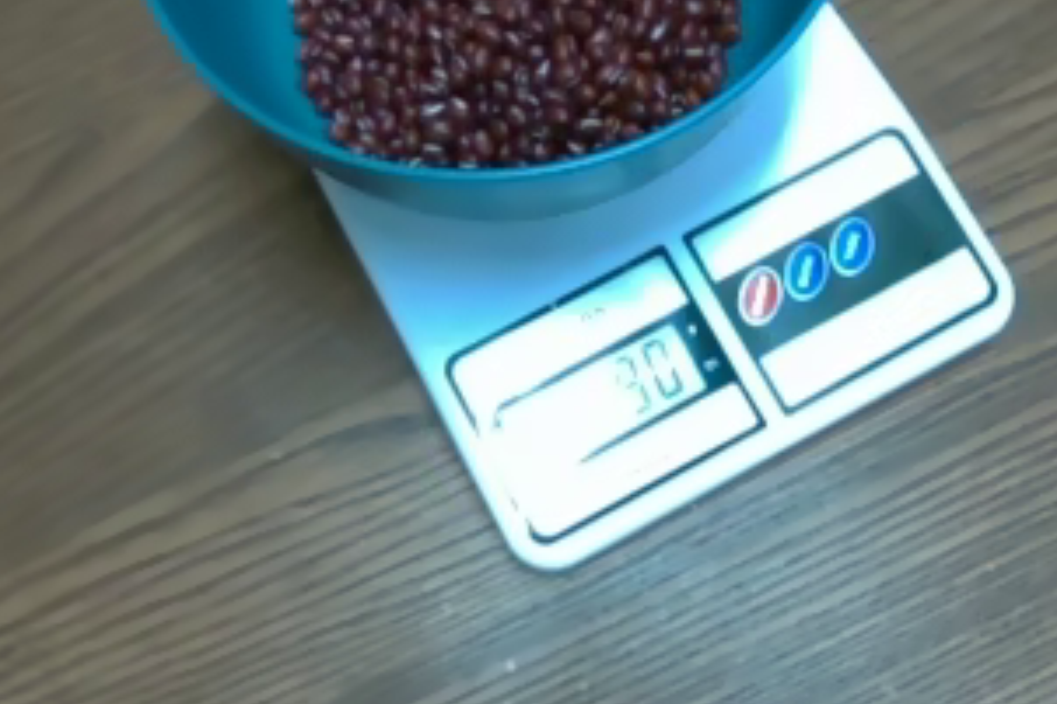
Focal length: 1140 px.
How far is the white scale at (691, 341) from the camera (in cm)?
31.1
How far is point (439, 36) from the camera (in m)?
0.30
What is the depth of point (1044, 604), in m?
0.29
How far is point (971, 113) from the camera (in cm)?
33.5
